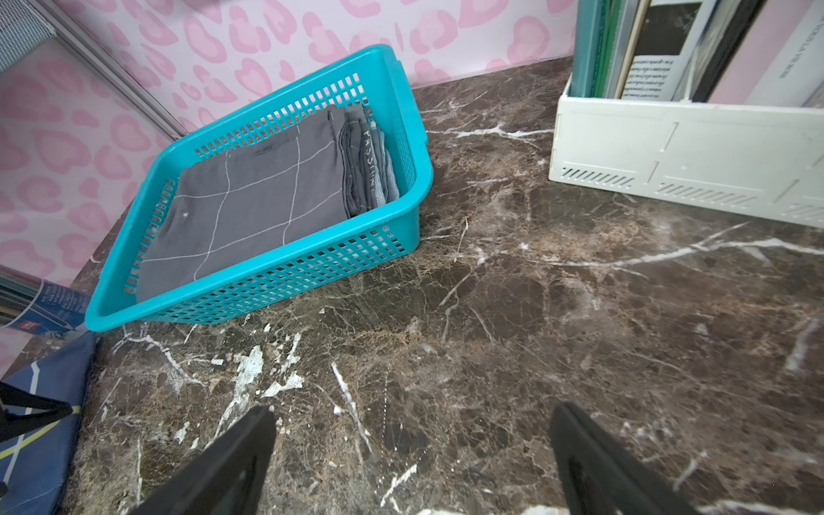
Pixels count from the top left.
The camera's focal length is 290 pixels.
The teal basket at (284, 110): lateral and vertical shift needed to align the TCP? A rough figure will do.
Go 7 inches left and 3 inches up.

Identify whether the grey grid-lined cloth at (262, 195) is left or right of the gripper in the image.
Hmm, left.

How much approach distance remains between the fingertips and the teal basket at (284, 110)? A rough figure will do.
That'd be 15 inches.

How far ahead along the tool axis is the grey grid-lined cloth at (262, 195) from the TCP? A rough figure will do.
Roughly 10 inches ahead of the tips.

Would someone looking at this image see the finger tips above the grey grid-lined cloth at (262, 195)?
No.

